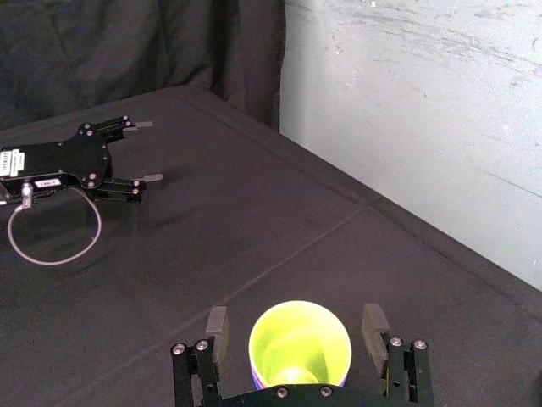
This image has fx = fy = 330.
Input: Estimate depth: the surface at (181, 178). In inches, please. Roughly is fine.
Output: Around 21 in.
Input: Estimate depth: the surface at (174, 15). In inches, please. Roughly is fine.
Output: Around 27 in.
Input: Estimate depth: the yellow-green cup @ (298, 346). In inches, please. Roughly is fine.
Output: Around 10 in.
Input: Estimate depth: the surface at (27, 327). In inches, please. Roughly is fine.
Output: Around 13 in.
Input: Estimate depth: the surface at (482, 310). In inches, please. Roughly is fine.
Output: Around 13 in.
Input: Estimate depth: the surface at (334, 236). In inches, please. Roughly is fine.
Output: Around 17 in.
